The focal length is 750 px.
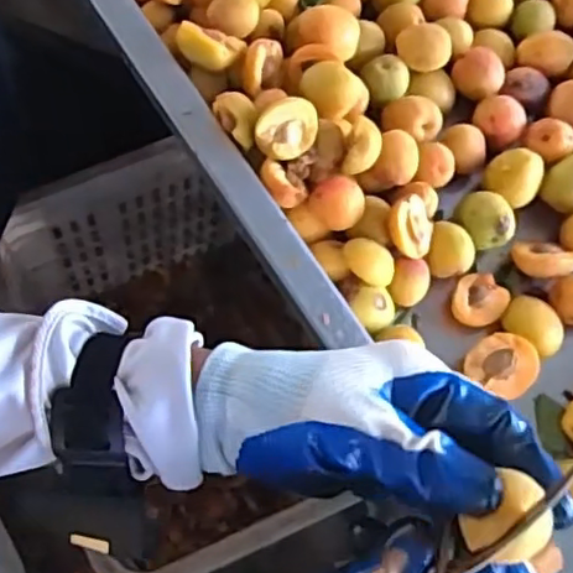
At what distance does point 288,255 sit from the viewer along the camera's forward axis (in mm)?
477

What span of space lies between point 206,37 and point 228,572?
54.2 centimetres

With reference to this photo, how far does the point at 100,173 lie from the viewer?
68.1 centimetres

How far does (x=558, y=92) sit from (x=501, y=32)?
6.8cm

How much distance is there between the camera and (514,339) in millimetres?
505

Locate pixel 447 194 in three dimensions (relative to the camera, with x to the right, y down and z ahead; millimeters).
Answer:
(118, -69, 587)

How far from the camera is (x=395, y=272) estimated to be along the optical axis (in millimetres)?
508

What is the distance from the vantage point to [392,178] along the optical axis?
0.523 m

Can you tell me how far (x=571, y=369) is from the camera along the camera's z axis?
21.94 inches

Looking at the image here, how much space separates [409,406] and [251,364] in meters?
0.072

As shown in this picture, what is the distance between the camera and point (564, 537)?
1.621 ft

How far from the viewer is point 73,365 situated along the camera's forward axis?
360 mm

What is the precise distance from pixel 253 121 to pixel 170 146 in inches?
8.64

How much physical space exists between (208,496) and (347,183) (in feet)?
1.351

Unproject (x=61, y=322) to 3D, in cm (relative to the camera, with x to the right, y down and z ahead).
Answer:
(-11.3, 1.8, 36.5)

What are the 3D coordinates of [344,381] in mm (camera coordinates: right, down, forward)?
(24, 42, 337)

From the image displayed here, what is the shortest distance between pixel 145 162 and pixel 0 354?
1.253 feet

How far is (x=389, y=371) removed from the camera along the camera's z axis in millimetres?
346
